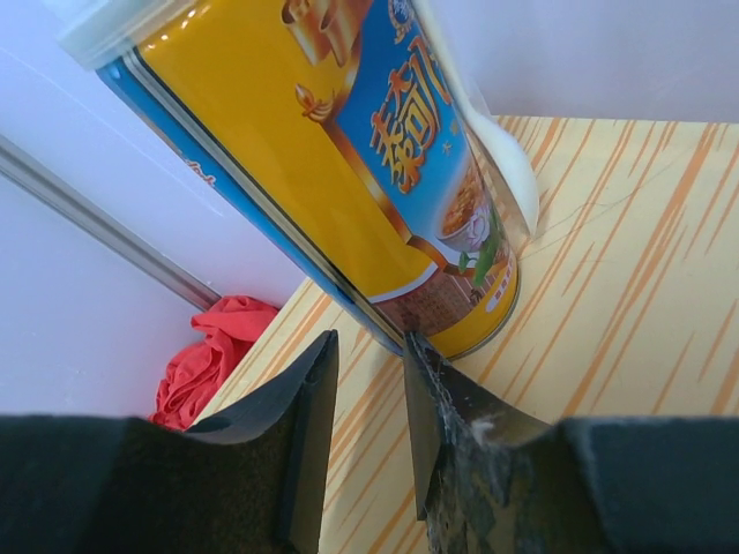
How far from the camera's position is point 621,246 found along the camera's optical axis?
0.151 m

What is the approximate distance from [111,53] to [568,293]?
14.1cm

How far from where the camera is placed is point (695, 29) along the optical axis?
185 mm

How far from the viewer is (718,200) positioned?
143 millimetres

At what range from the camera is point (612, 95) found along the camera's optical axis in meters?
0.220

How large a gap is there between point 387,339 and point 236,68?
9.3 cm

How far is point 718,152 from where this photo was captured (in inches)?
5.95

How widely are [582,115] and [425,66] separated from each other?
0.165m

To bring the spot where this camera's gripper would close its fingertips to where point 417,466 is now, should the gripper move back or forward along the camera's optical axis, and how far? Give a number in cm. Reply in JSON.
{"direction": "back", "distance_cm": 4.3}

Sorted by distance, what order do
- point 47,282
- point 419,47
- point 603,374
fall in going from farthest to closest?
point 47,282 → point 603,374 → point 419,47

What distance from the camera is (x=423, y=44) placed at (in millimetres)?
102

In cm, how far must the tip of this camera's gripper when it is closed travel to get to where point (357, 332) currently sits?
4.2

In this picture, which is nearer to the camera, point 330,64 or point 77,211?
point 330,64

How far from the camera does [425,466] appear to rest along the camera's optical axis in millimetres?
91

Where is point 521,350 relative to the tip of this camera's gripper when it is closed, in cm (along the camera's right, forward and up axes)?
(5.0, 0.0, -0.4)

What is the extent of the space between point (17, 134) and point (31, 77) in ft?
0.439

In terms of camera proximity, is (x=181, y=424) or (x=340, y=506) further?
(x=181, y=424)

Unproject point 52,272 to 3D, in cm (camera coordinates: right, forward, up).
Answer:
(-40.6, 56.6, 1.2)

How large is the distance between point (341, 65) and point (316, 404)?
0.067 metres

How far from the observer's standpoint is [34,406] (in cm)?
55.7

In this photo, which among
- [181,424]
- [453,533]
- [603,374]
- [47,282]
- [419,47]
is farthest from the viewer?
[181,424]

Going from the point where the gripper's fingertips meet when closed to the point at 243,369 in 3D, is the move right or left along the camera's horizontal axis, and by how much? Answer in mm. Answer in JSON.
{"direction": "left", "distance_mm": 60}

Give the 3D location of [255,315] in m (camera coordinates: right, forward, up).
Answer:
(-0.168, 0.645, -0.048)

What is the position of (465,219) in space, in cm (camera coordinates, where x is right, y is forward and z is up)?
(2.6, 12.7, 1.8)

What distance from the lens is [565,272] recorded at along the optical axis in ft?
0.513

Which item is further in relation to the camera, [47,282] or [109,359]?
[109,359]

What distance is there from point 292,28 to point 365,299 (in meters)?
0.072
